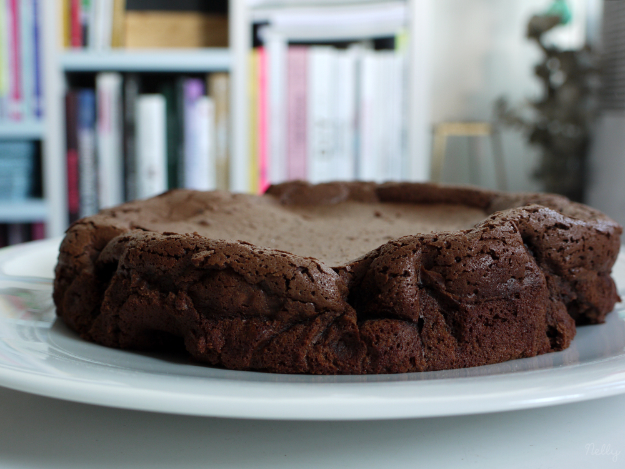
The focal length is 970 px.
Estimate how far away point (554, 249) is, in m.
0.389
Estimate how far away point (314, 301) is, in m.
0.367
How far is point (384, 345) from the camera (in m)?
0.366
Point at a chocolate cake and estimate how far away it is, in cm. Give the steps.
Pixel: (338, 278)
Opposite edges: (58, 278), (609, 274)
Size in pixels = √((609 − 58)² + (278 − 274)²) = 551 px
Actual size ≈ 21.5 cm
Depth = focal length × actual size ÷ size in pixels = 970 × 21.5 ÷ 551 = 37.8 cm
